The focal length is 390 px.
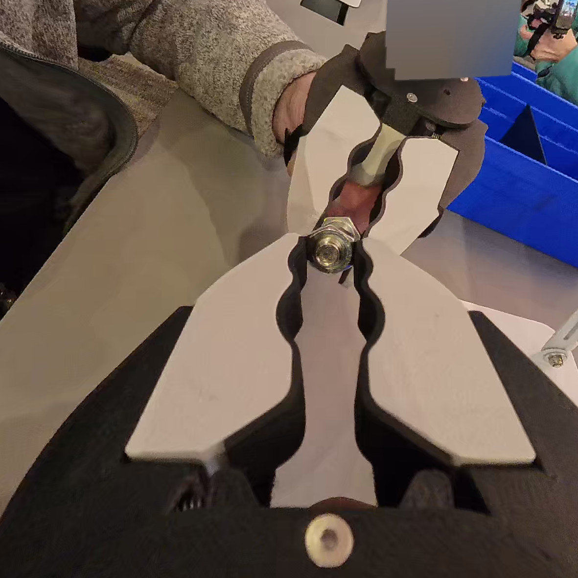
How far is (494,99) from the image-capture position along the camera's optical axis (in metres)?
0.502

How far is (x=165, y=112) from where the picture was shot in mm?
387

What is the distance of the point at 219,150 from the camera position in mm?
381

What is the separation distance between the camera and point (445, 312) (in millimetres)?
91

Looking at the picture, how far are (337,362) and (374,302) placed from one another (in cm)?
20.8

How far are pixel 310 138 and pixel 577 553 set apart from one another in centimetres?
16.2

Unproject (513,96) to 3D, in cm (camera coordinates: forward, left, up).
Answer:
(49.3, -30.7, 26.4)

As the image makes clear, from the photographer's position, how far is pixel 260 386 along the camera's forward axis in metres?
0.078

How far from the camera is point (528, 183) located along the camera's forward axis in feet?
1.232

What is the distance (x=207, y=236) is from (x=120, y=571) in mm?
288

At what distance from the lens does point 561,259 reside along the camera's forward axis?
451mm

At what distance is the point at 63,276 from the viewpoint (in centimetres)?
27.5

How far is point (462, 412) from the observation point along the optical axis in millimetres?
69

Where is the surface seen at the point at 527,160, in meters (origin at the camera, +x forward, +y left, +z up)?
(0.355, -0.234, 0.126)

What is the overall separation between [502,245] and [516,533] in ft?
1.489

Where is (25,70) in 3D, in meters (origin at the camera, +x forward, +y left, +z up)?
(0.244, 0.155, 0.131)
